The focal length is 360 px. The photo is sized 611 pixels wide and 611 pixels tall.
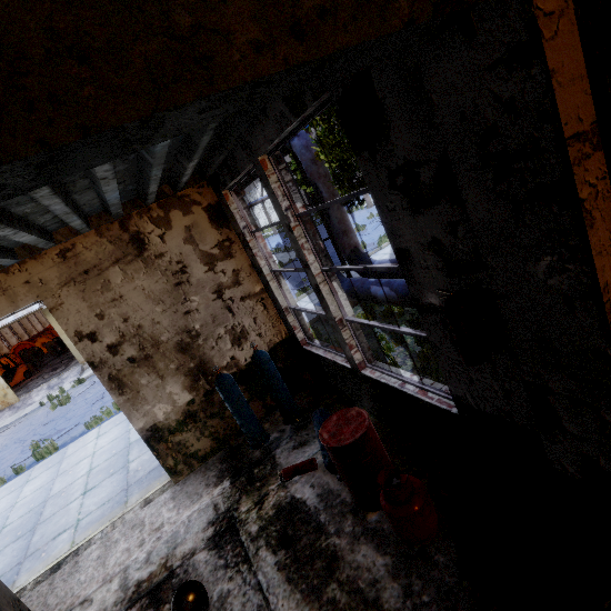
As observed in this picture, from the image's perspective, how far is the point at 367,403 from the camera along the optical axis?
5.57 meters

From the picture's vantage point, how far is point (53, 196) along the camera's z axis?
3116mm

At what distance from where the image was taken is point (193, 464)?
21.7 ft

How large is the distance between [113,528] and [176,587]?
2.37 meters

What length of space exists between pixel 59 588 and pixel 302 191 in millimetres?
50524

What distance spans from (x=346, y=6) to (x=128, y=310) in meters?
5.83

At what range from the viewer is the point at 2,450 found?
549 inches

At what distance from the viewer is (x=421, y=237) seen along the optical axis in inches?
106

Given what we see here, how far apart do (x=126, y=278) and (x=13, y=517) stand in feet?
23.5

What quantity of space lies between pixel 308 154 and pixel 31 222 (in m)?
6.56

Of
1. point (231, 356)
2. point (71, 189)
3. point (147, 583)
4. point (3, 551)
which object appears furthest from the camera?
point (3, 551)

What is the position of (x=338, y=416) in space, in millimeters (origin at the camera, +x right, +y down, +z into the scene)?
(404, 1366, 4416)

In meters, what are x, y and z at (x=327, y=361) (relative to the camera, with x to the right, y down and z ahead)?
(0.37, 0.96, 6.11)

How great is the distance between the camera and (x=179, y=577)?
15.2 feet

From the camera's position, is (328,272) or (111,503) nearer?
(328,272)

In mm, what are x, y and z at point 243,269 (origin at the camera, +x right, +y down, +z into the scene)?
(-1169, -685, 6718)

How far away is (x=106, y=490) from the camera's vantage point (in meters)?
7.63

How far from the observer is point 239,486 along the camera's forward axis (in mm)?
5681

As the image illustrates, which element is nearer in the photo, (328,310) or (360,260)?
(328,310)

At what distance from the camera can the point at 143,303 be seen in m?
6.02

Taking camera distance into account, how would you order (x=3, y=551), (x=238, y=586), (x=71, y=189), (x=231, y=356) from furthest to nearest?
(x=3, y=551), (x=231, y=356), (x=238, y=586), (x=71, y=189)

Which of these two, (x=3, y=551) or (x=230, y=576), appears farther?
(x=3, y=551)

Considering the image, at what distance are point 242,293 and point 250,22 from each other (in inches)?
232
